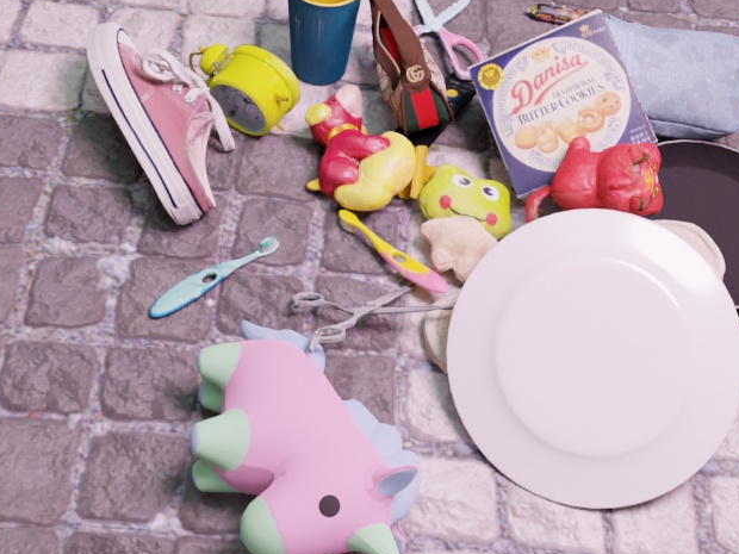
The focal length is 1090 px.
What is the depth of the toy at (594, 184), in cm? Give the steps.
Edges: (526, 200), (663, 195)
Physical size across the line of sight ≈ 12.4 cm
Apparent size = √((663 − 526)² + (200 − 195)²) = 137 px
Distance = focal length × physical size ÷ apparent size = 1090 × 12.4 ÷ 137 = 98.7 cm
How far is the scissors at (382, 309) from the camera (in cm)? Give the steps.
Edges: (309, 335), (453, 304)
Physical size across the line of sight ≈ 12.5 cm
Apparent size = √((453 − 309)² + (335 − 304)²) = 147 px
Distance = focal length × physical size ÷ apparent size = 1090 × 12.5 ÷ 147 = 92.7 cm
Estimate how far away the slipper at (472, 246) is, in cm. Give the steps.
Edges: (420, 338), (713, 238)
Physical size across the line of sight ≈ 27.0 cm
Apparent size = √((713 − 420)² + (338 − 238)²) = 310 px
Distance = focal length × physical size ÷ apparent size = 1090 × 27.0 ÷ 310 = 94.9 cm
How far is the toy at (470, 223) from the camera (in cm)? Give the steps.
Edges: (459, 168), (460, 283)
Physical size across the line of sight ≈ 10.8 cm
Apparent size = √((460 − 459)² + (283 − 168)²) = 115 px
Distance = focal length × physical size ÷ apparent size = 1090 × 10.8 ÷ 115 = 102.4 cm
